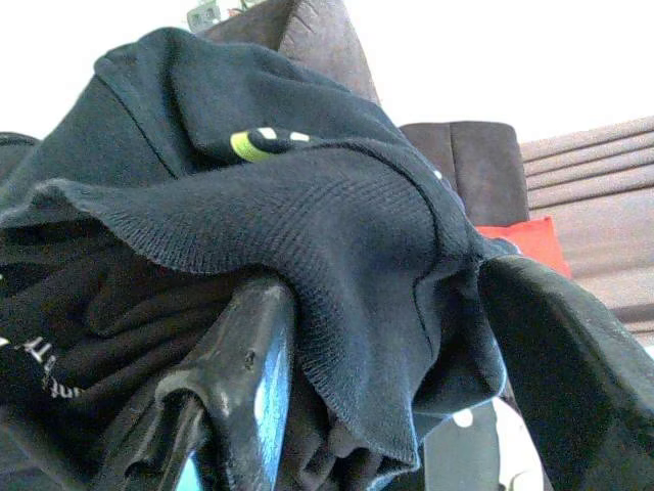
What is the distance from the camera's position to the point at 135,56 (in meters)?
0.139

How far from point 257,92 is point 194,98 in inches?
1.07

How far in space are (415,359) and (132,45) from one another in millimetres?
141

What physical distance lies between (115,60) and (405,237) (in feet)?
0.369

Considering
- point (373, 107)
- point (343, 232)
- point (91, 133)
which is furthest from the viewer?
point (373, 107)

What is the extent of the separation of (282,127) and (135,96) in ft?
0.172

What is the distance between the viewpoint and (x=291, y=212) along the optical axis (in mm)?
89

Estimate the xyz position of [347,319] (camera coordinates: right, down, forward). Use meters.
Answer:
(0.005, 0.017, 0.092)

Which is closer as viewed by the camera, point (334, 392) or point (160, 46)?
point (334, 392)

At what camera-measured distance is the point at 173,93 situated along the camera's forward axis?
14.4 centimetres

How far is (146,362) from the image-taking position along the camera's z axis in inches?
4.50

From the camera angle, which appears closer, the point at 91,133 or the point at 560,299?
the point at 560,299

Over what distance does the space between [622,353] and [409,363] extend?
0.062 m

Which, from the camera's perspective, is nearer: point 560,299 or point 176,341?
point 560,299

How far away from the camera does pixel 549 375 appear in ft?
0.243

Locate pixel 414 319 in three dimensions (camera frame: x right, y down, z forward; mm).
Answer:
(25, 23, 119)

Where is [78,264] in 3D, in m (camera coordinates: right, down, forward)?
(-0.073, 0.007, 0.120)

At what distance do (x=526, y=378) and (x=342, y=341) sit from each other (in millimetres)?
38

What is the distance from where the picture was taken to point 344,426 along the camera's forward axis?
10.3 cm

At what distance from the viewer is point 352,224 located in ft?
0.317

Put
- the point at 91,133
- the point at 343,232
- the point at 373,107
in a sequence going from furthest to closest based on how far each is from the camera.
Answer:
the point at 373,107, the point at 91,133, the point at 343,232

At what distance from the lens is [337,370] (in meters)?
0.093

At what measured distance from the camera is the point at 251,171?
97 mm
